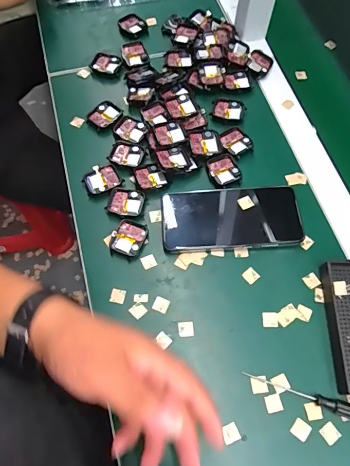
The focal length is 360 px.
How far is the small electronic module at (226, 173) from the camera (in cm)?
45.3
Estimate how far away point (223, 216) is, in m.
0.418
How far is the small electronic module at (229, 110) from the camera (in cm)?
49.6
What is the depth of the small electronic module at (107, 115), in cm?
49.1
